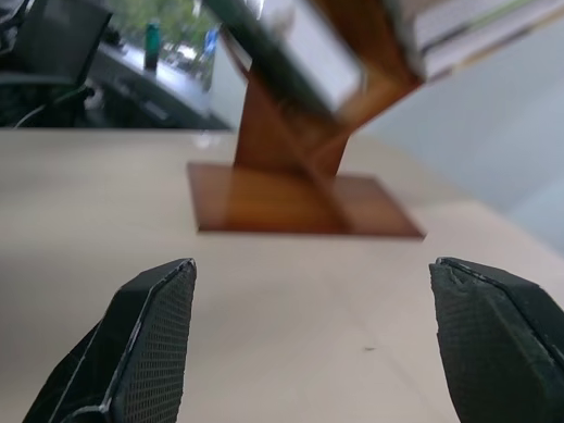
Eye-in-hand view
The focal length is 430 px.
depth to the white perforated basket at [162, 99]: not found
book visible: 1
